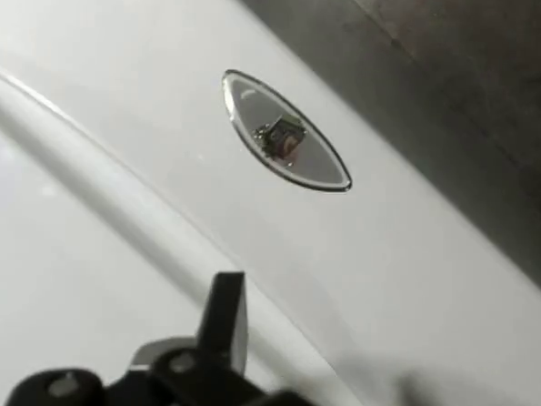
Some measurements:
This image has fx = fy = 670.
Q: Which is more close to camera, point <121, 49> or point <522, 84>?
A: point <121, 49>
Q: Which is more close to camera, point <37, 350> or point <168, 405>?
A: point <168, 405>
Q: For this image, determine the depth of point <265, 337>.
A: about 0.366 meters
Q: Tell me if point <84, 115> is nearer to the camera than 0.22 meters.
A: no
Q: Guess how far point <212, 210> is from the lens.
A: about 0.365 meters
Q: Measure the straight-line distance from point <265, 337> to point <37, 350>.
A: about 0.121 meters
